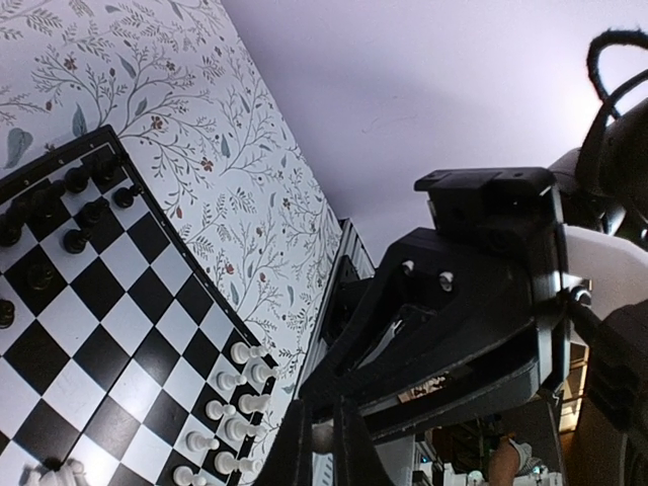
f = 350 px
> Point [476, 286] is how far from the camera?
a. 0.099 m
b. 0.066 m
a.
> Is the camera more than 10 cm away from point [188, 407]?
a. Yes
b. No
a.
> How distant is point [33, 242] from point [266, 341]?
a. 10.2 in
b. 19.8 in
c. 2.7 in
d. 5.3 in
a.
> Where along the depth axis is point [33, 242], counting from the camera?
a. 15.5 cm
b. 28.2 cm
a.
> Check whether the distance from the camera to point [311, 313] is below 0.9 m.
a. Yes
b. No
a.
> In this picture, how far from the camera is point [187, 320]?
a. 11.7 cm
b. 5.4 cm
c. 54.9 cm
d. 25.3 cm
d.
